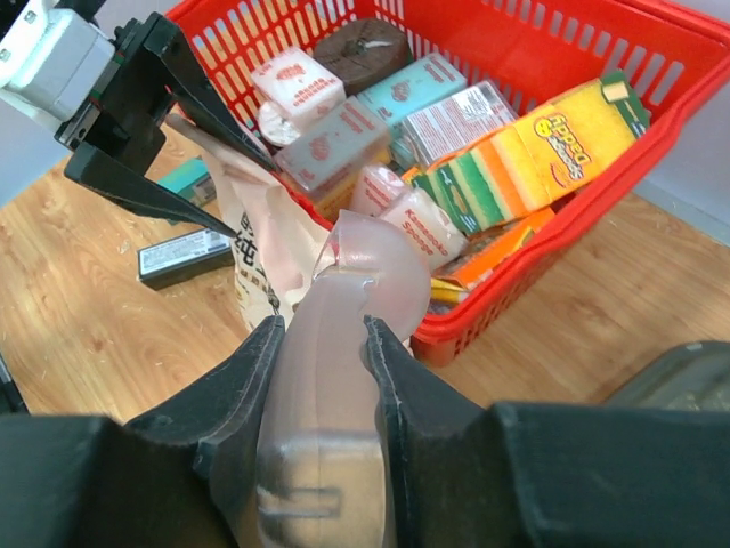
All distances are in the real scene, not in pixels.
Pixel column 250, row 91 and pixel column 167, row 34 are three hundred sixty millimetres apart.
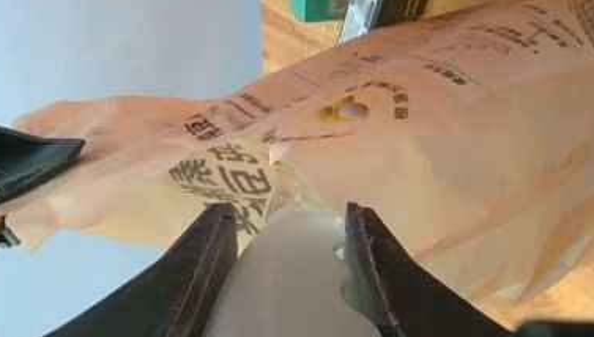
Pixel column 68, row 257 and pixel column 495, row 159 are eight hundred nineteen millimetres apart.
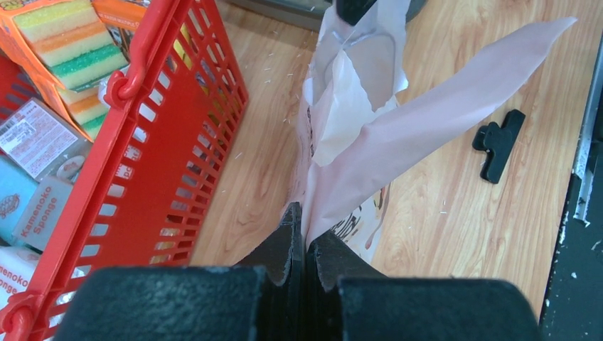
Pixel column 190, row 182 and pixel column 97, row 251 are one hundred thirty-four millimetres apart.
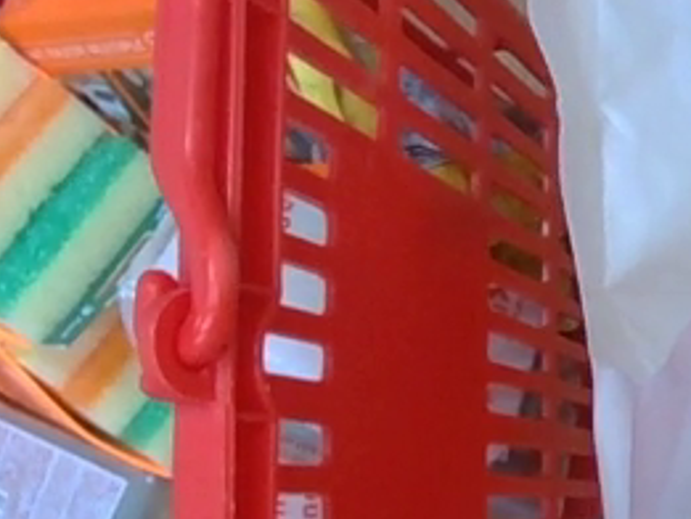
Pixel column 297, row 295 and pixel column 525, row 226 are one hundred twenty-two millimetres apart.
